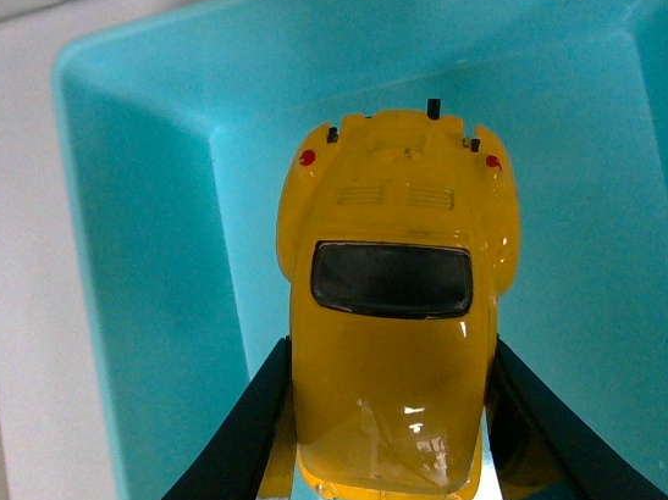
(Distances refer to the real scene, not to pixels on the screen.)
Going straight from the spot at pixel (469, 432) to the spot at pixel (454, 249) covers 3 cm.
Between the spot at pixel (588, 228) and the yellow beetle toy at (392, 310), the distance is 20 cm.
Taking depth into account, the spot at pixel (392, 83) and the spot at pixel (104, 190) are 15 cm apart.
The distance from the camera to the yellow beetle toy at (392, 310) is 8 cm.
